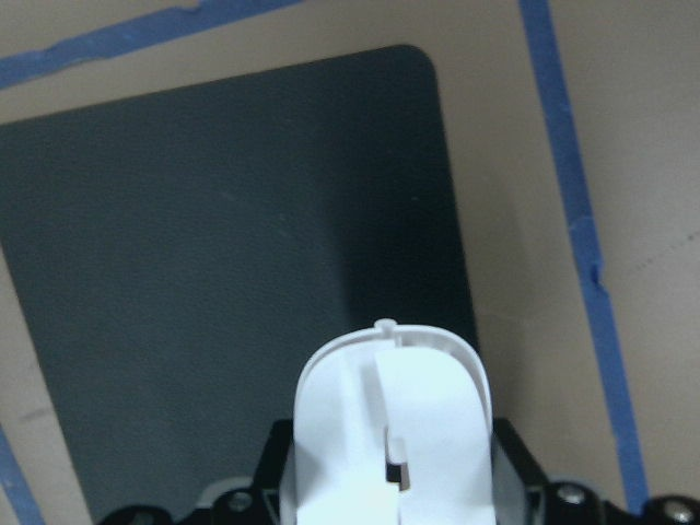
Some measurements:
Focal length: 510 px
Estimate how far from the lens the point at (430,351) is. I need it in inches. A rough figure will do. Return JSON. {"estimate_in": 5}
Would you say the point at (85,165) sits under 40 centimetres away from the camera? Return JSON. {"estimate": true}
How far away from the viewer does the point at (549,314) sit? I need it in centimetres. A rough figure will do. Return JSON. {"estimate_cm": 19}
